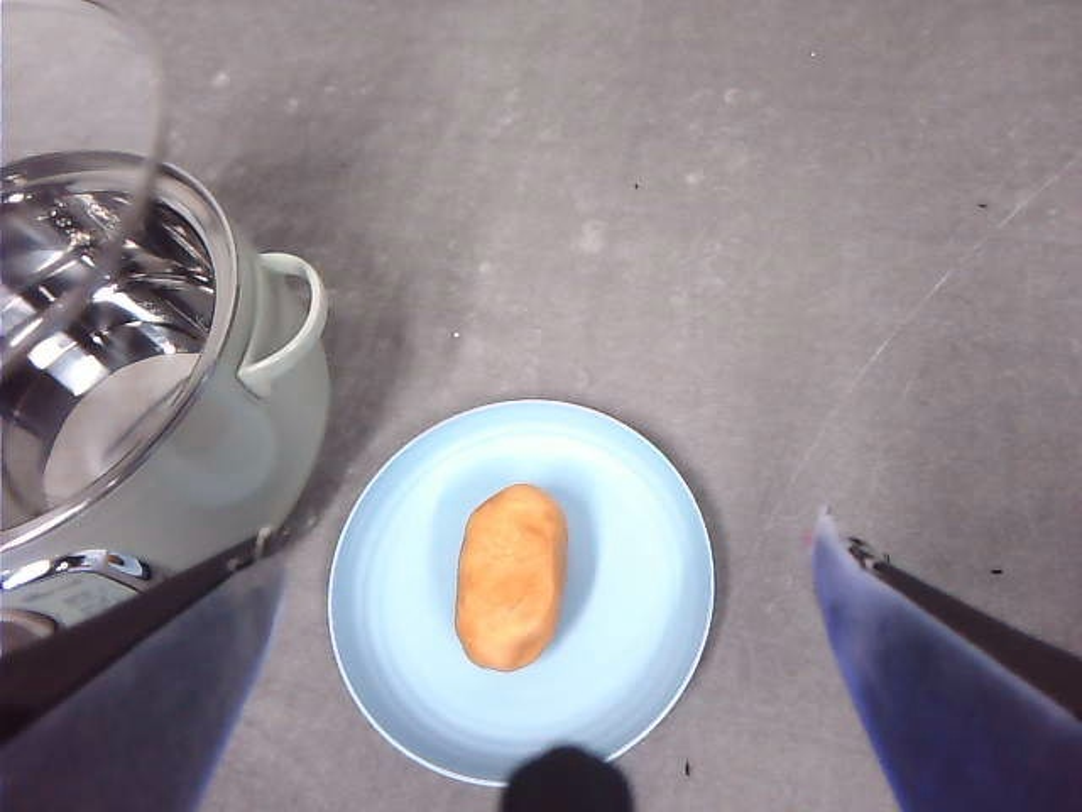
Question: If both were moved onto an empty tray, which would take up more of its surface, the plate at column 617, row 663 or the potato?
Options: the potato | the plate
Answer: the plate

Question: If a robot planned a grasp for the potato assuming it was the size of the plate at column 617, row 663, would it underestimate or overestimate the object's width?
Options: underestimate | overestimate
Answer: overestimate

